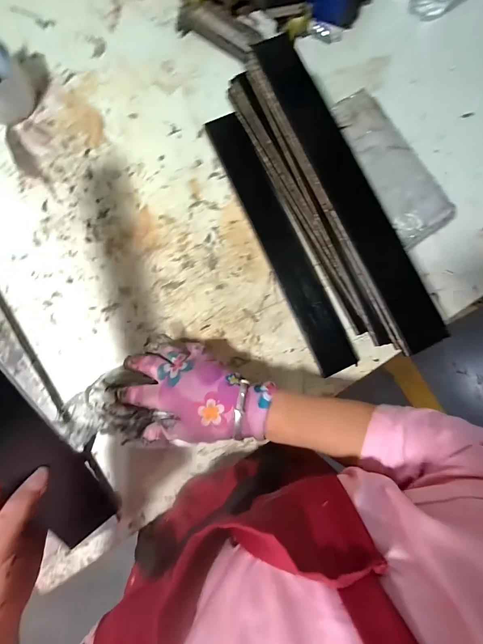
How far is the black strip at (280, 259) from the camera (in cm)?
44.7
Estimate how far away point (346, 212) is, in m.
0.35
